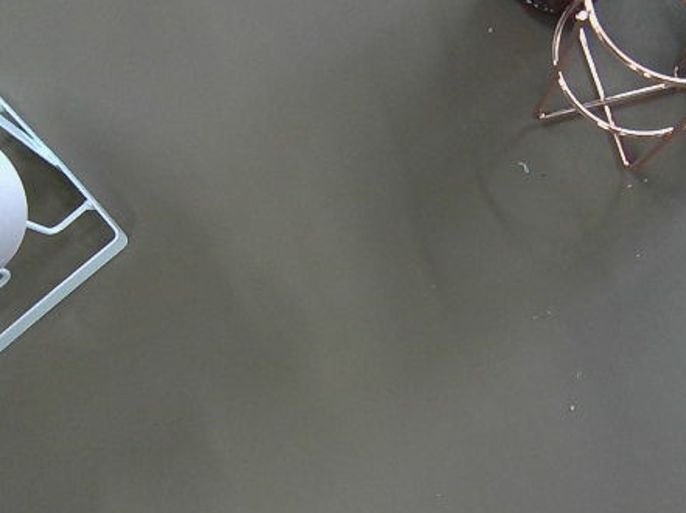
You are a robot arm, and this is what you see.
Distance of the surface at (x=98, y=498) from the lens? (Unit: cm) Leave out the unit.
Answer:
38.2
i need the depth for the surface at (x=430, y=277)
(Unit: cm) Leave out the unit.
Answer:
39.7
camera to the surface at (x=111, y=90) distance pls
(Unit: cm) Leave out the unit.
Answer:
42.8
